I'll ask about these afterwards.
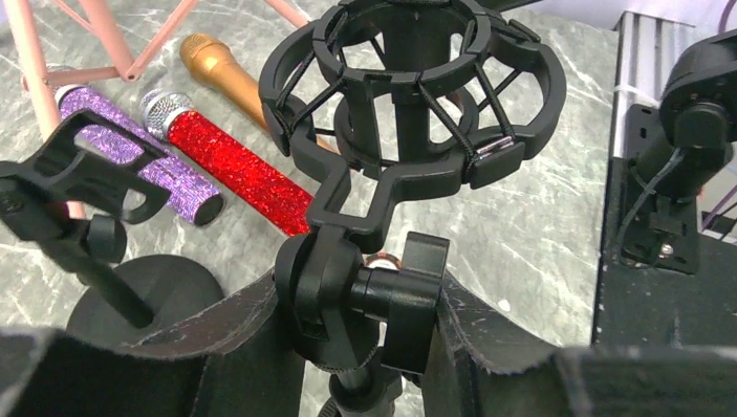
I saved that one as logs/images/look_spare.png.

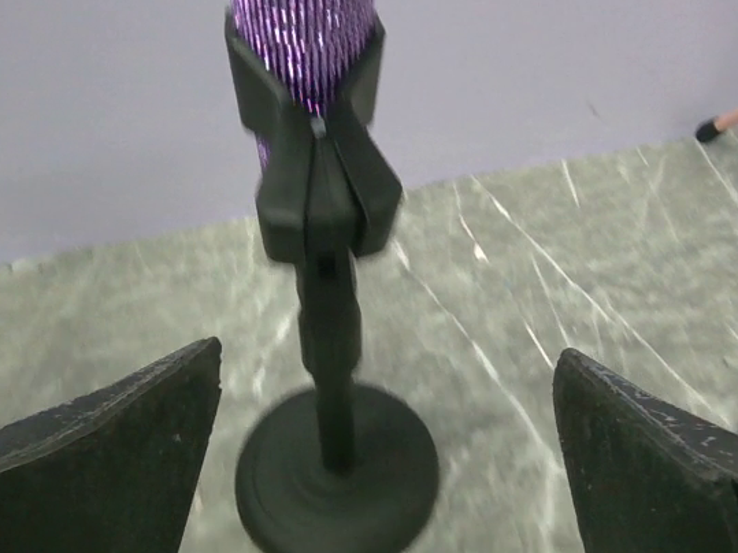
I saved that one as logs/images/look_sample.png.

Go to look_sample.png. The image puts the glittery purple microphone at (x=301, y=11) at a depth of 158 mm.
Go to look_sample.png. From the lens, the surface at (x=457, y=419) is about 349 mm away.
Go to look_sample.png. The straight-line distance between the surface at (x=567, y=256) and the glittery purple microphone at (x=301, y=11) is 339 mm.
